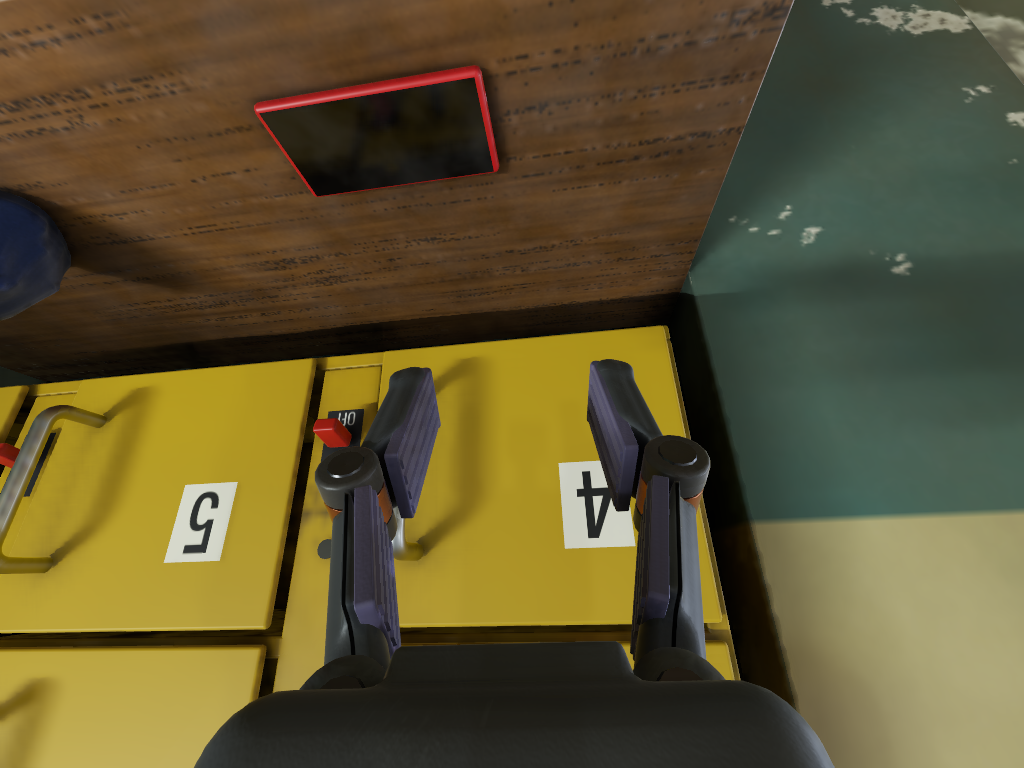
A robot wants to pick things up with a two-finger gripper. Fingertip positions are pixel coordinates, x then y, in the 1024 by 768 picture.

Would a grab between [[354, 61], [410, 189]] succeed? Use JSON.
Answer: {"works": true}

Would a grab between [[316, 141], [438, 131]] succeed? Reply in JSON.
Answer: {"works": false, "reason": "too_narrow"}

